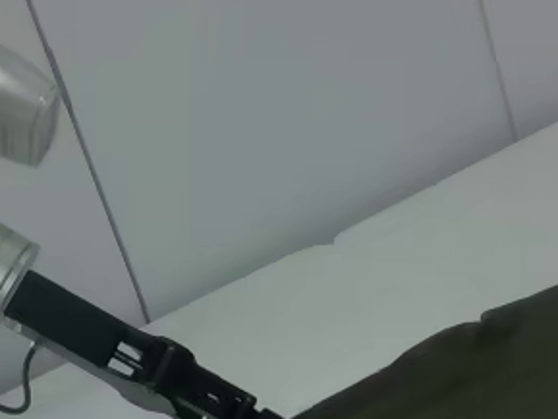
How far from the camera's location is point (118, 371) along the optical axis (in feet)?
1.776

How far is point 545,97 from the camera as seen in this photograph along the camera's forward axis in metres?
1.086

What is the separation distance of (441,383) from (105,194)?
347 mm

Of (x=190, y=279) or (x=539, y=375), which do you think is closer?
(x=539, y=375)

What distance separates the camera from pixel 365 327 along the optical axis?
763 millimetres

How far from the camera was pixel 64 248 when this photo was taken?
2.865 ft

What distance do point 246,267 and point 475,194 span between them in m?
0.194

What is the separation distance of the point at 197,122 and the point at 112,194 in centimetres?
8.9

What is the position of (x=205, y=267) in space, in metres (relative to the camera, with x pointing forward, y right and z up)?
(0.932, -0.059, -0.046)

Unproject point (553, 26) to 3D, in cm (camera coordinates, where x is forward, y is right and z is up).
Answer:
(108.0, 24.3, 16.2)

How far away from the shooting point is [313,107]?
967 millimetres

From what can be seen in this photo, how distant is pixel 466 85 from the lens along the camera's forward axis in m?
1.043

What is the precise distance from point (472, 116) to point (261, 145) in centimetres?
21.3

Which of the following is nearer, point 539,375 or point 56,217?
point 539,375

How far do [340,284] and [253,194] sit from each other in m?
0.132

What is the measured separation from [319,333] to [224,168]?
0.204m

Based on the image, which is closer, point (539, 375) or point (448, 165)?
point (539, 375)

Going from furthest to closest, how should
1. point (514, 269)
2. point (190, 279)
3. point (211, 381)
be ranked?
point (190, 279) → point (514, 269) → point (211, 381)

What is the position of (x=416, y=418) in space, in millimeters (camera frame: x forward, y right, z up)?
(612, 72, -109)

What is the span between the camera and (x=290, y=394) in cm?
70.1

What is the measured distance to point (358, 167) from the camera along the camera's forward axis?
99.5cm

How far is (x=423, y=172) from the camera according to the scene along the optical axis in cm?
102.9

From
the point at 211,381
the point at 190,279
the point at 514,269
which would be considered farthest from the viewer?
the point at 190,279
